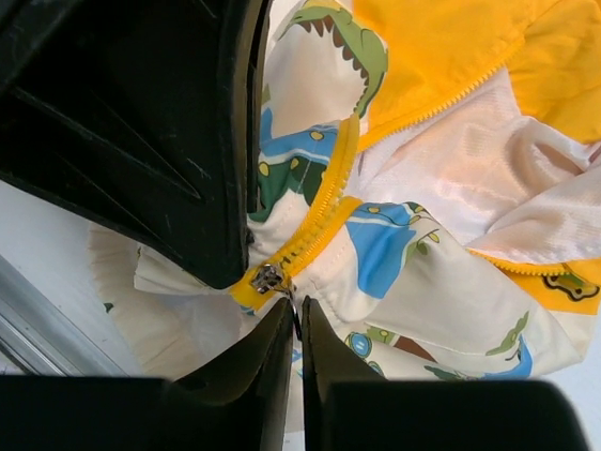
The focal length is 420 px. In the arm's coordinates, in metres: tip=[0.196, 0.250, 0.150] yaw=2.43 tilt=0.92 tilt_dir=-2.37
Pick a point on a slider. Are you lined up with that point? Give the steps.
Slider: at (267, 279)
Spot straight below the gripper: (298, 308)
Offset right in the picture ≈ -0.011 m
Offset up in the picture ≈ 0.010 m
Picture right, in the arm's axes = (cos(yaw), sin(yaw)) = (cos(2.43), sin(2.43)) = (-0.757, 0.653)
Picture up, in the arm's axes = (-sin(yaw), cos(yaw)) = (-0.653, -0.757)
Move = offset right * picture right + offset up * picture up = -0.011 * (-0.757, 0.653) + 0.010 * (-0.653, -0.757) = (0.002, -0.015) m
New position = tip + move = (0.196, 0.250) + (0.002, -0.015) = (0.198, 0.235) m
Distance to move = sqrt(0.002^2 + (-0.015)^2) = 0.015 m
Lined up (within 0.02 m)? 0.015 < 0.02, so yes
